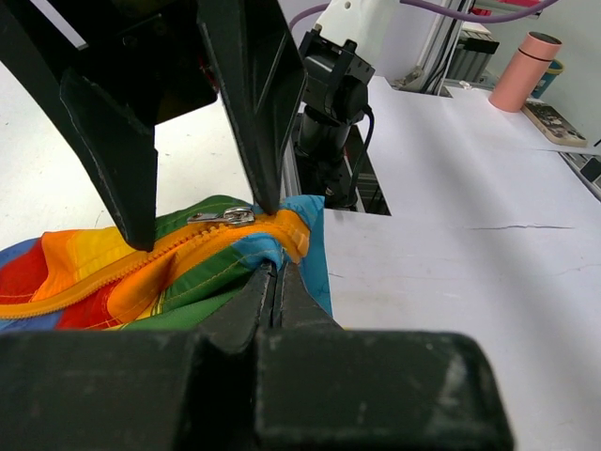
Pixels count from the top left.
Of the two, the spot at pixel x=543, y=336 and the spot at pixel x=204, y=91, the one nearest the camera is the spot at pixel x=204, y=91.
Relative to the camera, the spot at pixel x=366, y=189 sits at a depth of 48.5 cm.
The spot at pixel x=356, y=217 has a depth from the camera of 43.5 cm.
